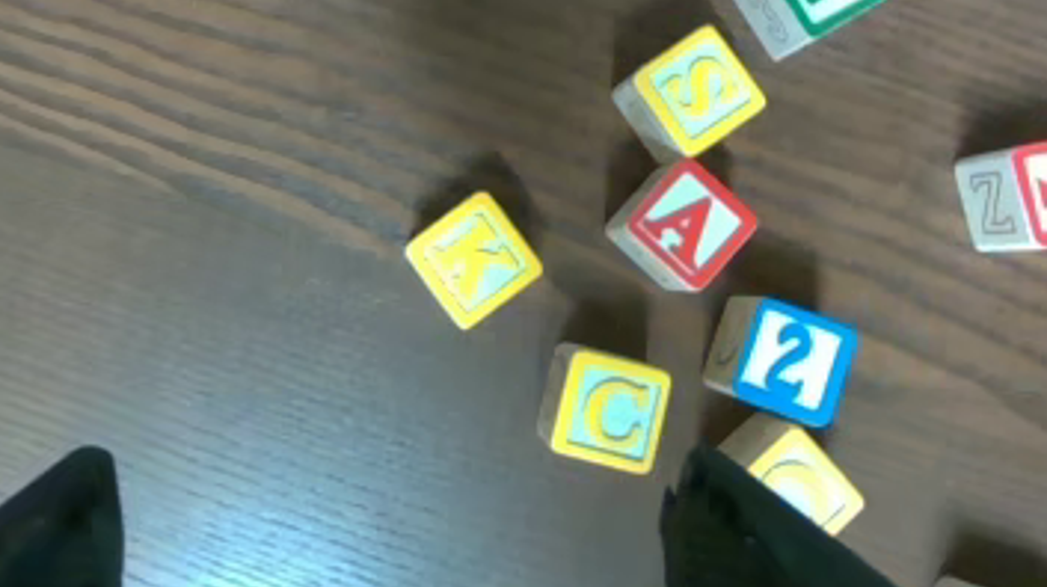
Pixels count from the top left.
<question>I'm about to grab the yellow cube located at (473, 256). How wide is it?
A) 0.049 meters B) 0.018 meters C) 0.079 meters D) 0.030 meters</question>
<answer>D</answer>
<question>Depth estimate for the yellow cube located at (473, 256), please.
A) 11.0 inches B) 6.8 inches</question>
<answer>A</answer>
